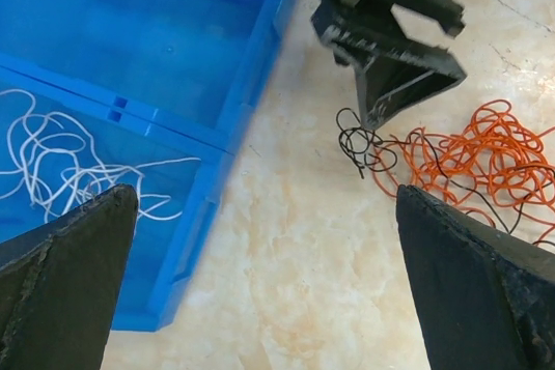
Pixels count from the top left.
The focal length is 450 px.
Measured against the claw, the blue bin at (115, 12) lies left.
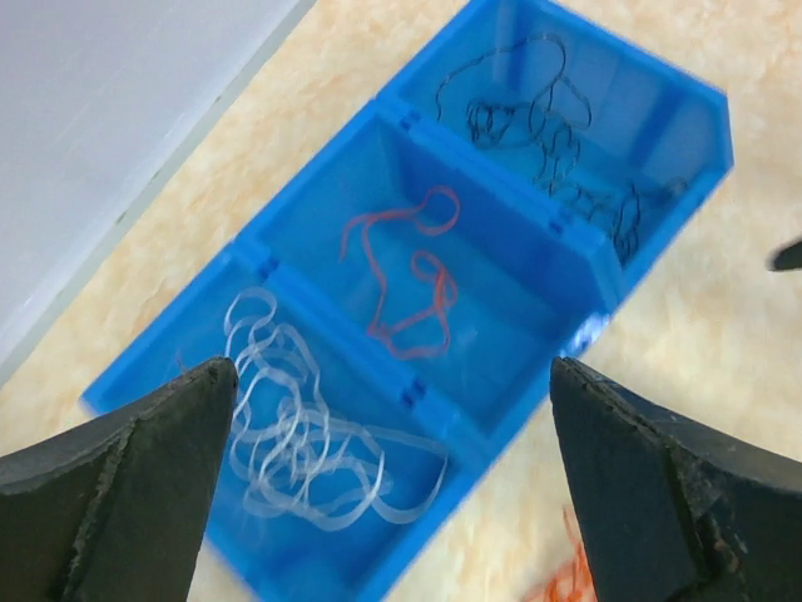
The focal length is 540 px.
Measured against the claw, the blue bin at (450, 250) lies right.
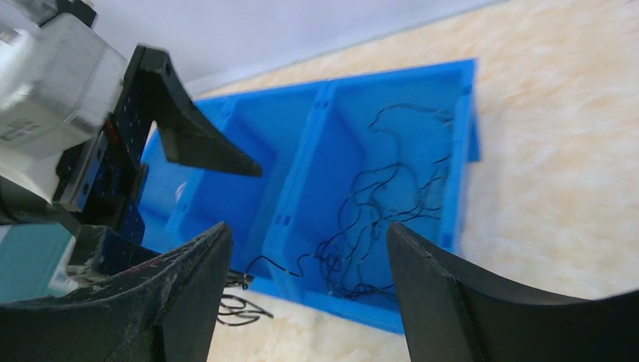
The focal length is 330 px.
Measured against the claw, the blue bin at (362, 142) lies right.
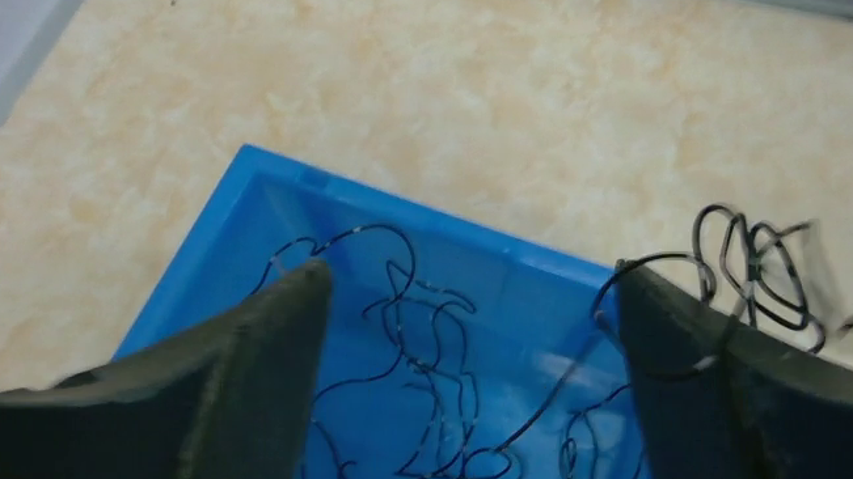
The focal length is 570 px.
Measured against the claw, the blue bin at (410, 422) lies left.
